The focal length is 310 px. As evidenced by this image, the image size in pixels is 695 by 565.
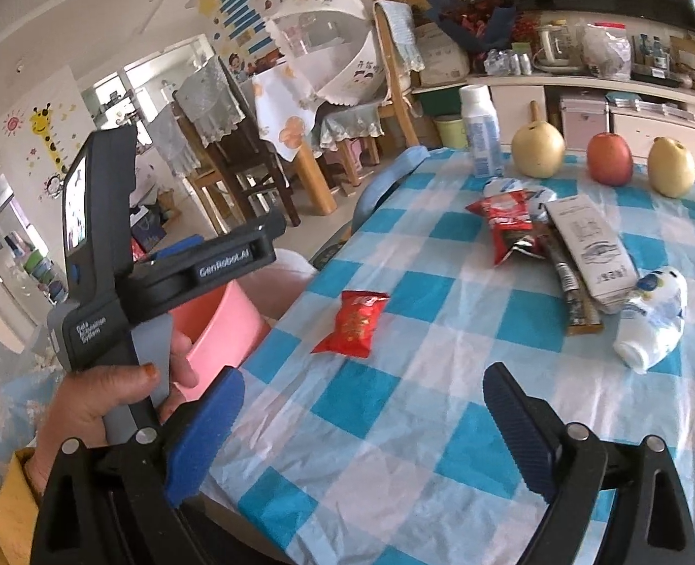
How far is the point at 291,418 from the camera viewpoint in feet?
0.776

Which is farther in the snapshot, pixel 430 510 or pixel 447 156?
pixel 447 156

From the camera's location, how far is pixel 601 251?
201mm

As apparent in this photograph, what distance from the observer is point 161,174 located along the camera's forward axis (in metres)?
2.823

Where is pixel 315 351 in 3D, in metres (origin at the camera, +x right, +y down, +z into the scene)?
(-0.028, 0.058, 0.260)

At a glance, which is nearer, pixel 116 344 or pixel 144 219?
pixel 116 344

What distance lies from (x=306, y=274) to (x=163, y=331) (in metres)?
0.241

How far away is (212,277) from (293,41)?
4.696 ft

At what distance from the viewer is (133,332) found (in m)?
0.140

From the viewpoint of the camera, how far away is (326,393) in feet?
0.801

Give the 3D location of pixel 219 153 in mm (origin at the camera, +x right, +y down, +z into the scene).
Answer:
(-685, -674, 1453)

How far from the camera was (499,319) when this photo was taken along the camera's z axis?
0.233 m

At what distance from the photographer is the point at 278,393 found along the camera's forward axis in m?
0.260

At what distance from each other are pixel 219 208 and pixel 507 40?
2095 millimetres

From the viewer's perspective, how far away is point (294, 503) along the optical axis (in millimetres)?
178

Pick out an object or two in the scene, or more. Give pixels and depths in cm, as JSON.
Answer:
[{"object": "checked counter", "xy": [415, 454], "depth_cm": 18.1}]

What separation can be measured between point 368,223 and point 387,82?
43.32 inches

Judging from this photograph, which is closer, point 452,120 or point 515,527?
point 515,527
